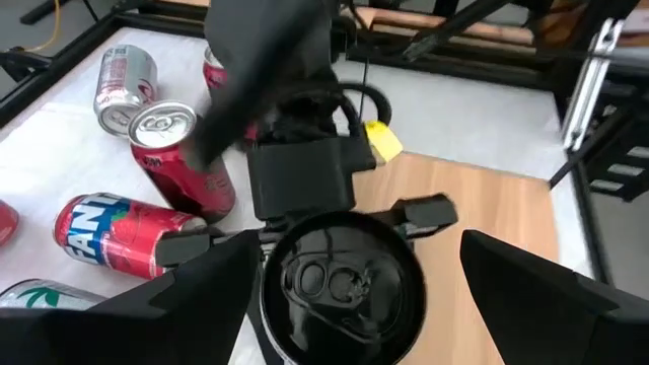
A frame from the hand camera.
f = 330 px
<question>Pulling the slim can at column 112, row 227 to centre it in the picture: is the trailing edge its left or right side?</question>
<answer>Left.</answer>
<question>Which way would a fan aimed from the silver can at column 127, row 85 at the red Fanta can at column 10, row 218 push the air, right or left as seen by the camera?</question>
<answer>Left.</answer>
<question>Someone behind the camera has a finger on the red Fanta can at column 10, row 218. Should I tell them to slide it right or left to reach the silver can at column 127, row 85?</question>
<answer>Right.</answer>
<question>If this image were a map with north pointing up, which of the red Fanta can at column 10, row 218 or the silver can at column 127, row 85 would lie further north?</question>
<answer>The silver can.</answer>
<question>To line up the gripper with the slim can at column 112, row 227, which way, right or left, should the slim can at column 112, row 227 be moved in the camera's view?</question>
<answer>Right.</answer>
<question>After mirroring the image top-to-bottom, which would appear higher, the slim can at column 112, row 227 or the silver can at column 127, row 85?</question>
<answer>The slim can.</answer>
